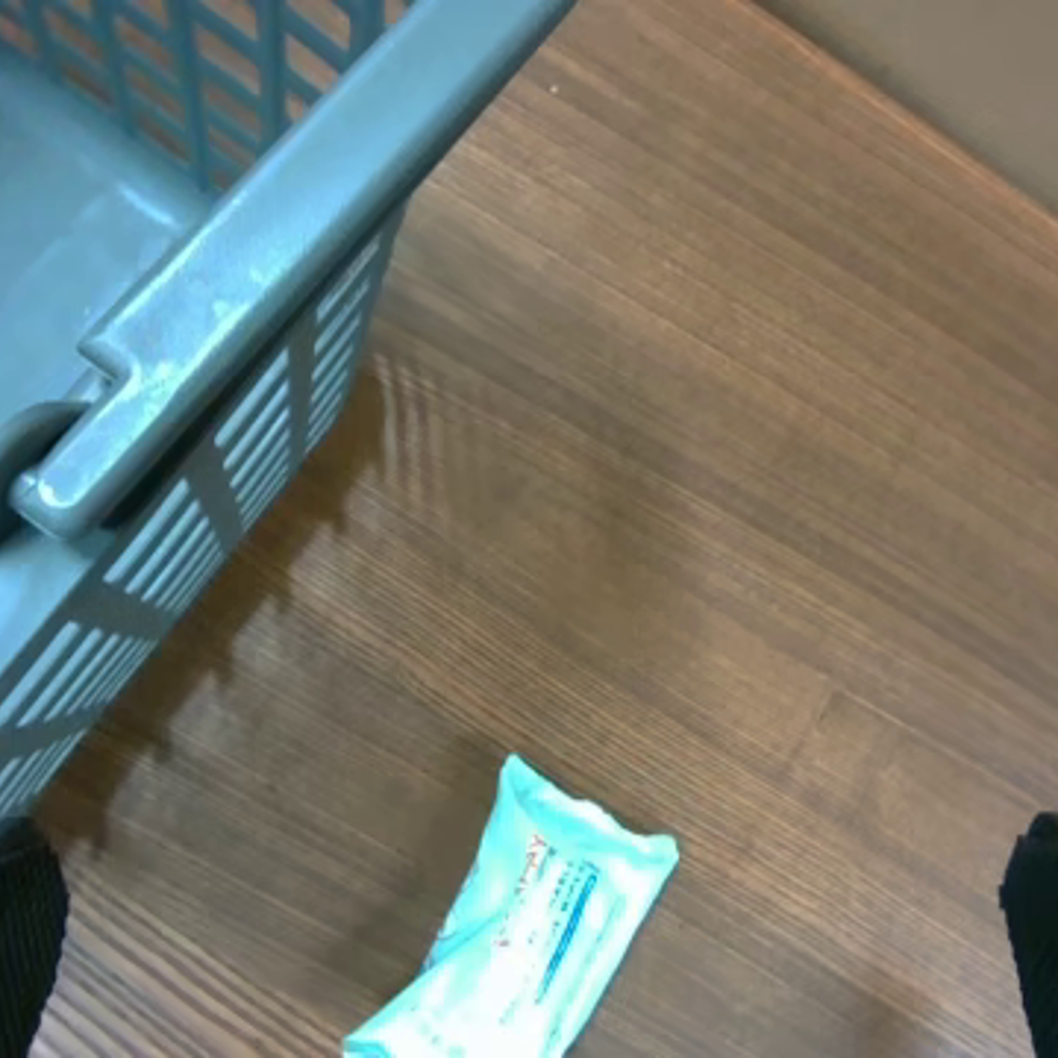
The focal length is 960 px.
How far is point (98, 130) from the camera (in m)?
0.373
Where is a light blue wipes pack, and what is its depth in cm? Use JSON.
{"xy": [559, 891], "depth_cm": 35.7}
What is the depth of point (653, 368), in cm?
43.4
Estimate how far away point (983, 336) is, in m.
0.470
